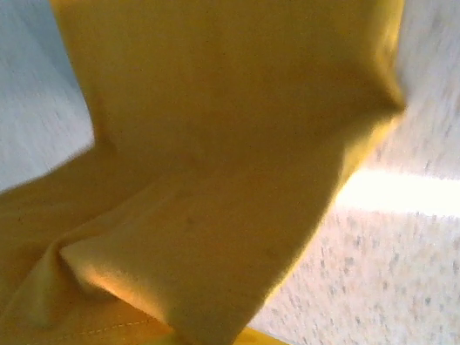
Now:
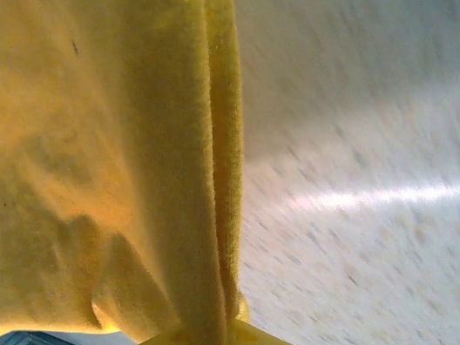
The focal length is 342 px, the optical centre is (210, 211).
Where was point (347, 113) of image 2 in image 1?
out of view
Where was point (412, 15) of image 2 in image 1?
out of view
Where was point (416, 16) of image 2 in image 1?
out of view
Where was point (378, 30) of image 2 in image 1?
out of view
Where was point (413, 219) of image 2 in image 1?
out of view
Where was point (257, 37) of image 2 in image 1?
out of view
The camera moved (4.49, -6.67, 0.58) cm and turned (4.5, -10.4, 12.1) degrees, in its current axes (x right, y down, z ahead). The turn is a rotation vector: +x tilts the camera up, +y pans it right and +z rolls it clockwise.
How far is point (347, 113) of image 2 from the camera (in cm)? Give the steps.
Match in image 1: out of view, so can't triangulate
Depth by eye ~ 11.0 cm
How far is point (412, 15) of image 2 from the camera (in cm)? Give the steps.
Match in image 1: out of view, so can't triangulate
Depth by eye ~ 8.7 cm
